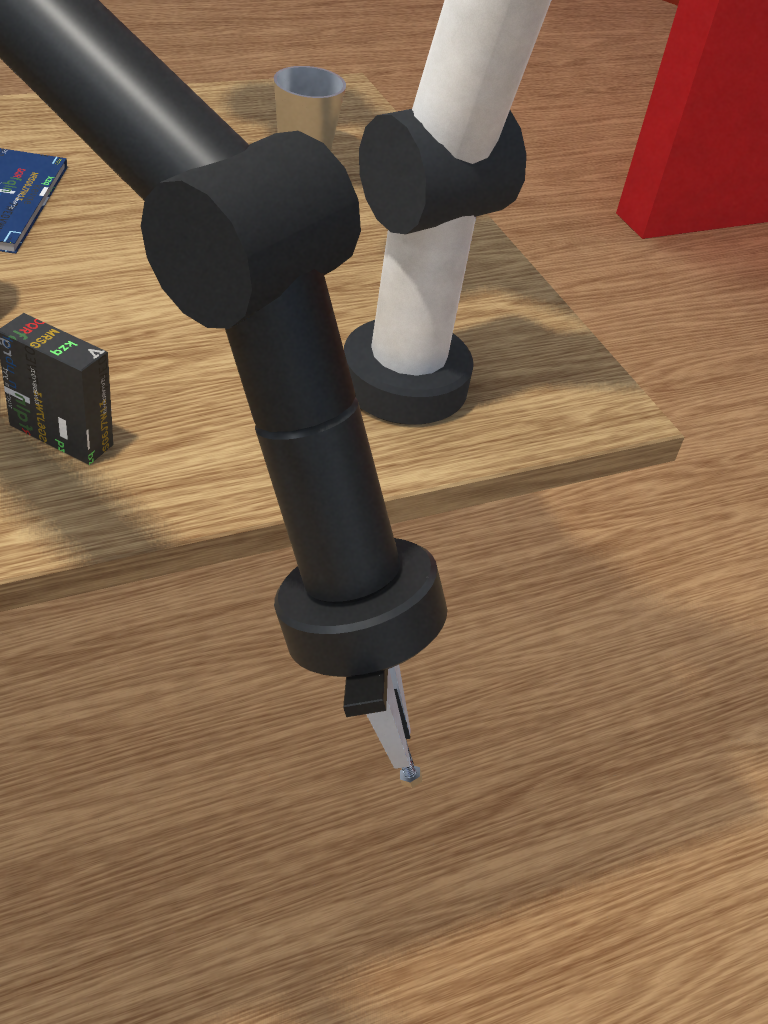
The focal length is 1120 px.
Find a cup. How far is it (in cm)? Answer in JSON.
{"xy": [309, 109], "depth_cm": 108.3}
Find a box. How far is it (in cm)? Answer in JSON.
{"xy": [56, 387], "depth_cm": 76.5}
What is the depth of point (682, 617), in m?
1.890
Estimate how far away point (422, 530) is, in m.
1.962
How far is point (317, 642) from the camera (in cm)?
44.1
